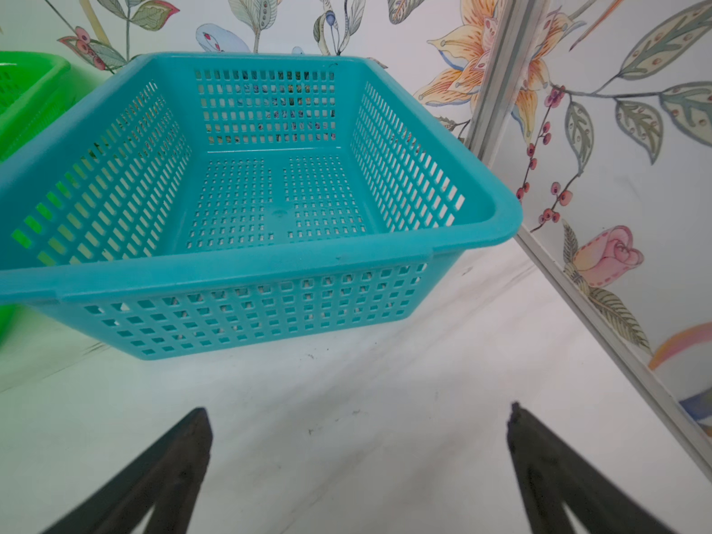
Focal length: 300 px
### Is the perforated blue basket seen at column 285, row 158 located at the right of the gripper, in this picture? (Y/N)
N

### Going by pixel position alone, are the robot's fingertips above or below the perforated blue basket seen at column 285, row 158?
below

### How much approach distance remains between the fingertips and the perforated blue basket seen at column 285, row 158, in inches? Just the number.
13.6

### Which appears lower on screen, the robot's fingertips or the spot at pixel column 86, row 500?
the spot at pixel column 86, row 500

